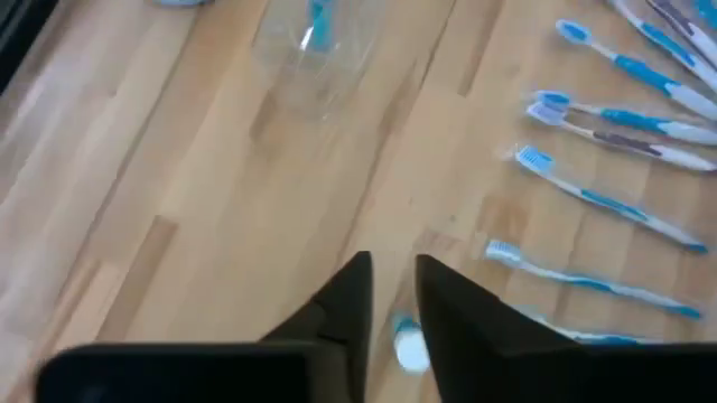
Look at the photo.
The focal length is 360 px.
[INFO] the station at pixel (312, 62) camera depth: 13.4 in
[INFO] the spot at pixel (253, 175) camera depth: 12.7 in
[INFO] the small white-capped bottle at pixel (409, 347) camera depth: 8.6 in
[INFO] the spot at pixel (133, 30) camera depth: 13.5 in
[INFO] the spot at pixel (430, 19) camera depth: 13.7 in
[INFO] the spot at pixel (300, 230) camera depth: 12.4 in
